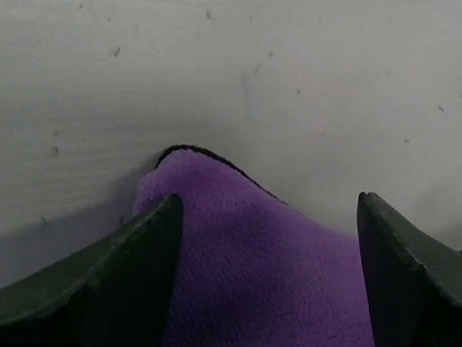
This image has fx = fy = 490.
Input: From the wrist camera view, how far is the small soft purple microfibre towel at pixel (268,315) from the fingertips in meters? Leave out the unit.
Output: 0.037
